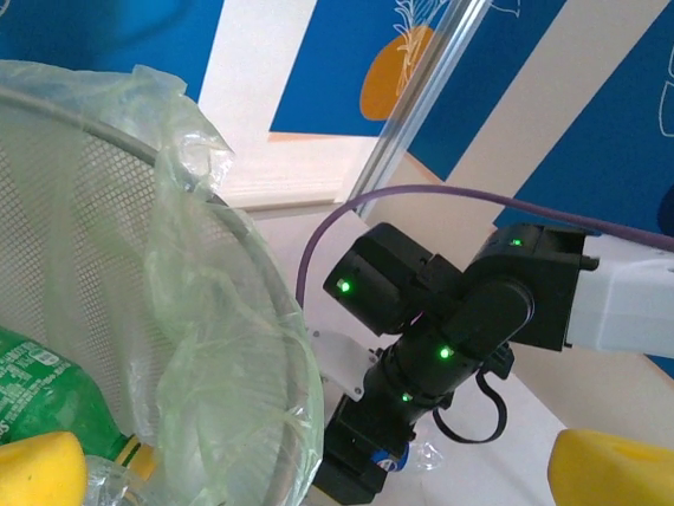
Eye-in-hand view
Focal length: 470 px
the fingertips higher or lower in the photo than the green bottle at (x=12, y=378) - lower
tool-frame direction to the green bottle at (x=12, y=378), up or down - down
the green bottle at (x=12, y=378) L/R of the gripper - left
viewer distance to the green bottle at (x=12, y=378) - 22.7 cm
